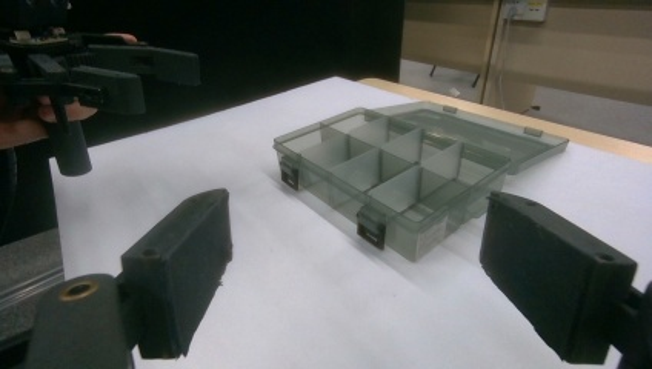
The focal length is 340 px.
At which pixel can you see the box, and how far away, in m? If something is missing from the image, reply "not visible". column 385, row 169, 0.331m
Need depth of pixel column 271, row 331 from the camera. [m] about 0.214m
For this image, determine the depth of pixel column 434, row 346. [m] about 0.199m
